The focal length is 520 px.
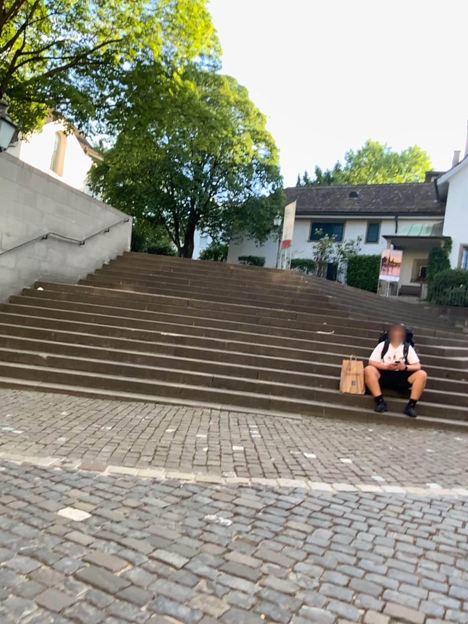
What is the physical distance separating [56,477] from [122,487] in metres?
0.46

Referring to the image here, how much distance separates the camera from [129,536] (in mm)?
2752

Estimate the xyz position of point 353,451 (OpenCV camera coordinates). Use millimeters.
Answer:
(1140, 1381, 4879)

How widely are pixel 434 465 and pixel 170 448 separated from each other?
7.75ft

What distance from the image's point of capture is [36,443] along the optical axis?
4215 mm

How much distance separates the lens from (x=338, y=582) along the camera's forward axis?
246 centimetres

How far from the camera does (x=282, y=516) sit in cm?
323

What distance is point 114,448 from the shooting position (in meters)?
4.29

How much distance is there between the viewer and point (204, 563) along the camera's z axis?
8.26 ft

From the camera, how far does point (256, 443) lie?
4.84 metres

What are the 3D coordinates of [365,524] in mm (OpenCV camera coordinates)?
(831, 1373, 3229)

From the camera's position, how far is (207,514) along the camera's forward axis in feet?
10.4

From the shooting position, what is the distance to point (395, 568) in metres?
2.67

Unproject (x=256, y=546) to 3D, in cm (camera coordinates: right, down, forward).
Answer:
(12, 130, 277)
